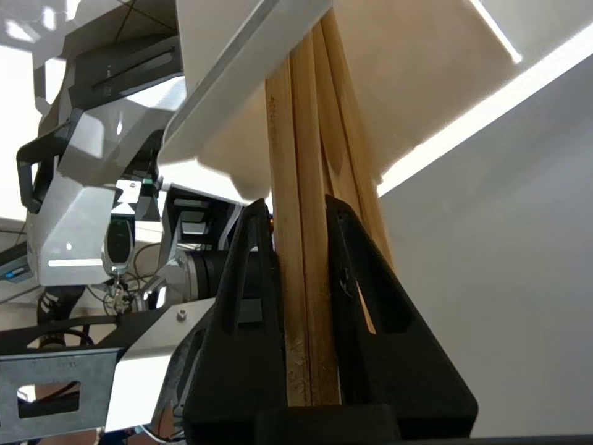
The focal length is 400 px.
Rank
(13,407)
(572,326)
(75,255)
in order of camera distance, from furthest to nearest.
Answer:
(75,255)
(572,326)
(13,407)

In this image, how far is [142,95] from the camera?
0.471 meters

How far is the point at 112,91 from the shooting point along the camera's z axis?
1.550 feet

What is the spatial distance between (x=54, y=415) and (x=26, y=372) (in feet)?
0.266

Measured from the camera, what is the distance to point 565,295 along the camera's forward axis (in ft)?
1.663

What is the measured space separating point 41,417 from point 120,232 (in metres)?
0.202

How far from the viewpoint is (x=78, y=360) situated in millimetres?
348

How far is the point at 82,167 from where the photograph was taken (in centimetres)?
54.6

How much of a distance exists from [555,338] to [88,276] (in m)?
0.771

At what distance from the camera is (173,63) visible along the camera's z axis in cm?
46.9

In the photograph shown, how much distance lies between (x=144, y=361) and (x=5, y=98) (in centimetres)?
59.7

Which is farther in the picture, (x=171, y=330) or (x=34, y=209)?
(x=34, y=209)

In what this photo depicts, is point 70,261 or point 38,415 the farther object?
point 70,261

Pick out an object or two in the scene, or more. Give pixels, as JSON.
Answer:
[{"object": "white utensil cup", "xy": [412, 81]}]

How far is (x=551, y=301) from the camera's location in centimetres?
51.1

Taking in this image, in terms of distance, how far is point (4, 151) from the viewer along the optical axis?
2.496ft

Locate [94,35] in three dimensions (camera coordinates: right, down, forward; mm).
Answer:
(-329, -304, 626)

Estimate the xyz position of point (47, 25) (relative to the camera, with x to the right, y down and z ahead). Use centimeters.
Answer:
(-39.0, -30.9, 59.6)
